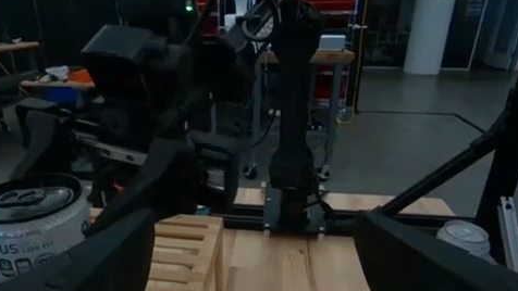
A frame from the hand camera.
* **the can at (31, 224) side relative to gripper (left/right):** Left.
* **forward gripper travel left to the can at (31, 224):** 6.2 centimeters.
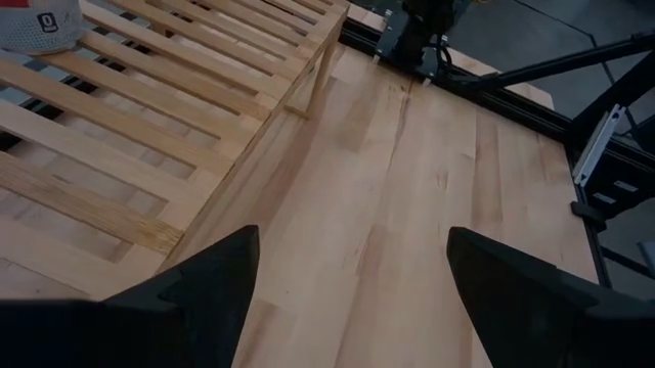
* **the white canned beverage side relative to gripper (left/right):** Left.
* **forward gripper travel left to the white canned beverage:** 11.1 centimeters.
